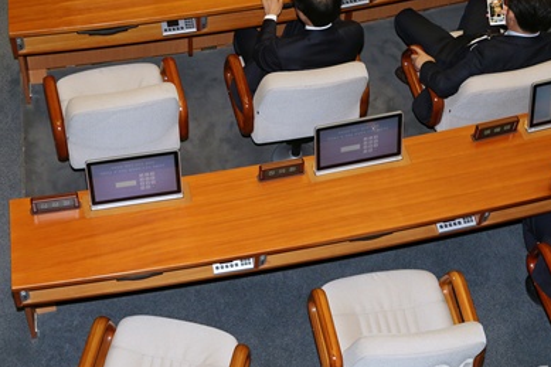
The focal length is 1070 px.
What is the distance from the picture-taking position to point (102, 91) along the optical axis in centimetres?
533

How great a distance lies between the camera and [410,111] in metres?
5.90

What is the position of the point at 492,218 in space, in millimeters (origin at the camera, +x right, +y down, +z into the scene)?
(972, 158, 4866)

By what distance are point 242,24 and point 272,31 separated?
19.6 inches

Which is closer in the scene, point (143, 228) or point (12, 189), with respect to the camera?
point (143, 228)

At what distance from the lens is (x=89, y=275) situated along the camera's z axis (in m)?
4.42

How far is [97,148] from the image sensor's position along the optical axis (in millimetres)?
4932

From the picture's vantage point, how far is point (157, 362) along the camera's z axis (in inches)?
175

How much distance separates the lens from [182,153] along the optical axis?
5.63m

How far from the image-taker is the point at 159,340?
4473mm

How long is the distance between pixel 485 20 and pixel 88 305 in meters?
2.52

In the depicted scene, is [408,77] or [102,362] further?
[408,77]

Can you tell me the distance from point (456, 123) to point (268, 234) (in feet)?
3.86

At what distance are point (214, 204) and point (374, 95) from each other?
63.5 inches

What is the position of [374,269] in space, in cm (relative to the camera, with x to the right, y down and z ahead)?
(48, 42, 529)

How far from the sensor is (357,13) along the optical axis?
618cm

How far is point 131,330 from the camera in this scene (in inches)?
176

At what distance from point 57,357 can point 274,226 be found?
1197 millimetres

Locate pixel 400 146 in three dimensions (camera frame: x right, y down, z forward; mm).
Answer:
(556, -165, 4809)

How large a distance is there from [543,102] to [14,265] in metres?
2.43
